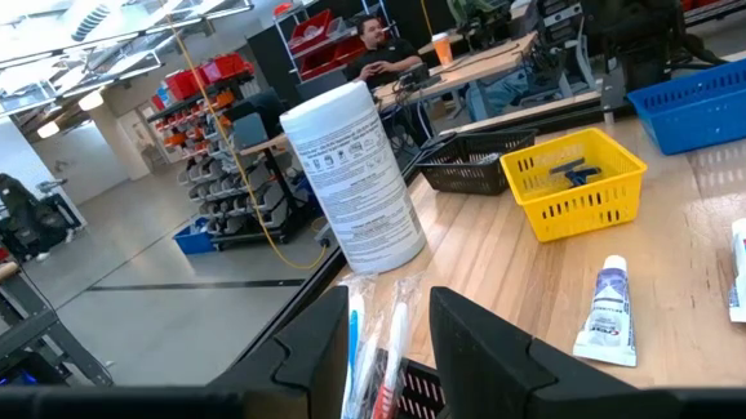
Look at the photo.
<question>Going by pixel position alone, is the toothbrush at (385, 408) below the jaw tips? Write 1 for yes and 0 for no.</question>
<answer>1</answer>
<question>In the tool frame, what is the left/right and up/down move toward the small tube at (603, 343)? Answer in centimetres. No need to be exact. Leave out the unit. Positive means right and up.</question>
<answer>[+16, -11]</answer>
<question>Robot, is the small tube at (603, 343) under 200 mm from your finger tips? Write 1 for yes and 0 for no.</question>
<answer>0</answer>
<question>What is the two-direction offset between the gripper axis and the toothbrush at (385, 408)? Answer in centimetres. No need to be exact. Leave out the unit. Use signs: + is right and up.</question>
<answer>[+1, -13]</answer>
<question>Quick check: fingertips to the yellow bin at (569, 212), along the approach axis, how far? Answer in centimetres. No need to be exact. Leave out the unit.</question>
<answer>29</answer>
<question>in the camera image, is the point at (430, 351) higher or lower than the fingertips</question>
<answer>lower</answer>
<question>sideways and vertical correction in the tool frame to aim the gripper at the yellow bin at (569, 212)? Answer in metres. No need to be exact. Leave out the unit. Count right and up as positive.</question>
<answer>[+0.20, -0.06]</answer>
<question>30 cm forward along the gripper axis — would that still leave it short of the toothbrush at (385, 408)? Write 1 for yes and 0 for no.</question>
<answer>0</answer>
